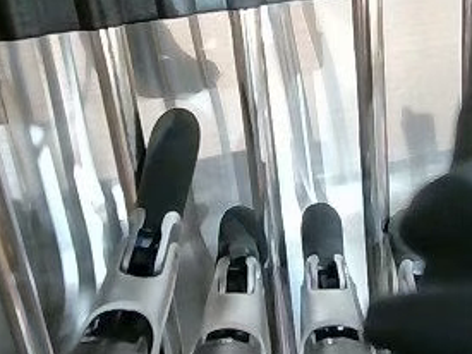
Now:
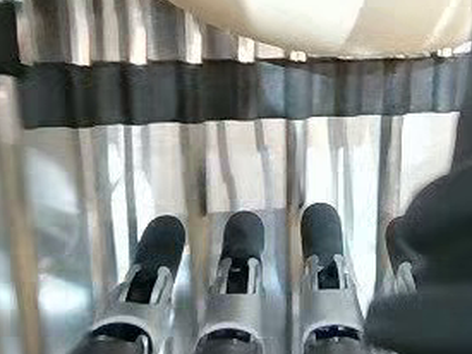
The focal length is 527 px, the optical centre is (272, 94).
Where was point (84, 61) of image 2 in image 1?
out of view
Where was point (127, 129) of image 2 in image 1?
[11, 54]
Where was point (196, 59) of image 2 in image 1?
out of view
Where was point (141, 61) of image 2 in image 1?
out of view
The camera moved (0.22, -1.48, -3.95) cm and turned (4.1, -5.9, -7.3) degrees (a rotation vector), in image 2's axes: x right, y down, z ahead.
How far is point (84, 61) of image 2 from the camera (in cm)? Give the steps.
Same point in image 1: out of view, so can't triangulate
Depth by eye ≈ 13.5 cm
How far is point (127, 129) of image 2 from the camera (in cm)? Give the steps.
Same point in image 1: (11, 54)
Lens distortion: small
Without the rotation = (11, 54) rotated by (-4.1, 5.9, 7.3) degrees = (81, 65)
Parallax in y = 65 - 129 = -64 px
Pixels from centre = 65 - 94 = -29 px
Depth = (focal length · move down - pixels from centre · move ahead) / parallax = (527 · (-1.48) - (-29) · (-3.95)) / (-64) = (-779.96 - 114.55) / (-64) = -894.51 / (-64) = 14.0 cm
